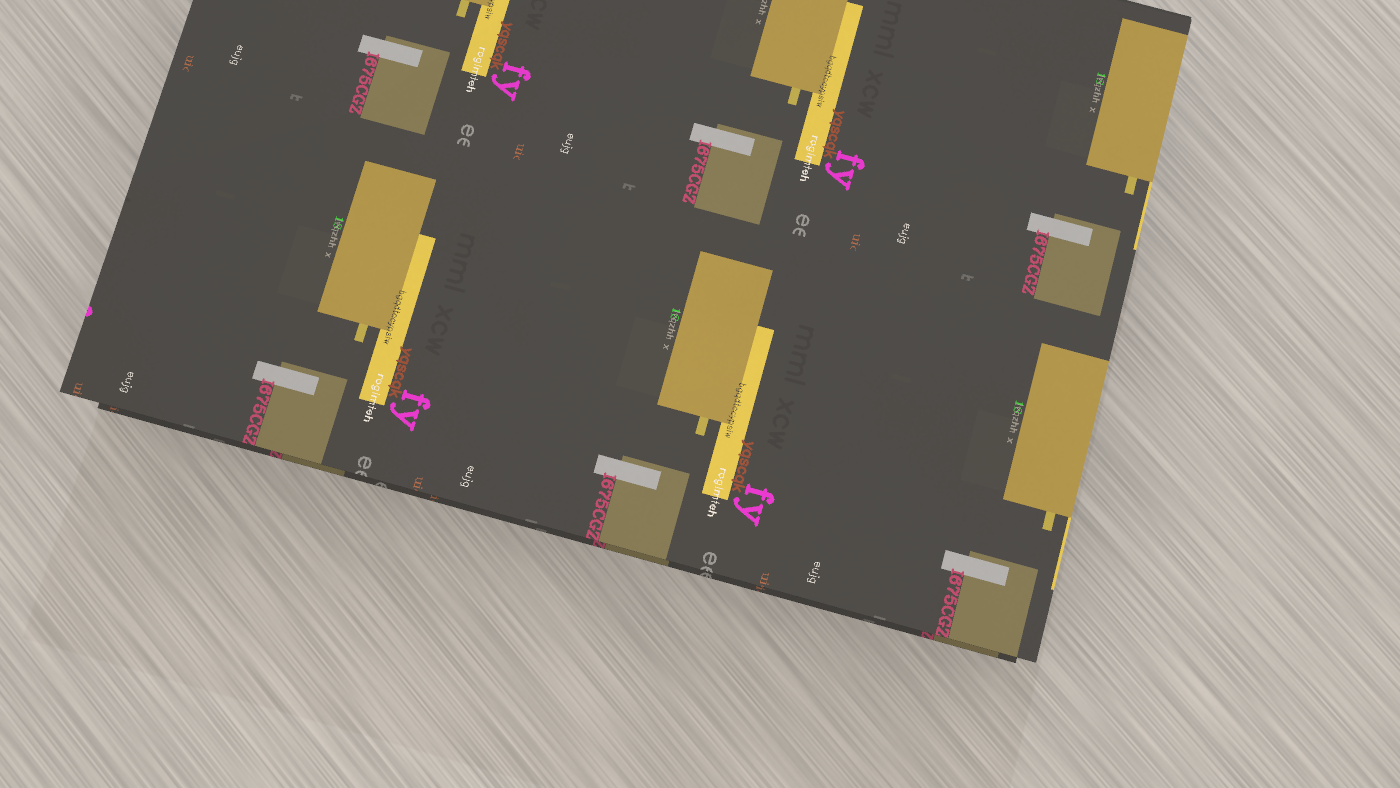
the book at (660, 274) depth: 332 millimeters
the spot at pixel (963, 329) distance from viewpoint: 330 millimeters
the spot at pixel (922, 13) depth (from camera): 341 millimeters
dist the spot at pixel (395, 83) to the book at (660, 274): 65 millimeters
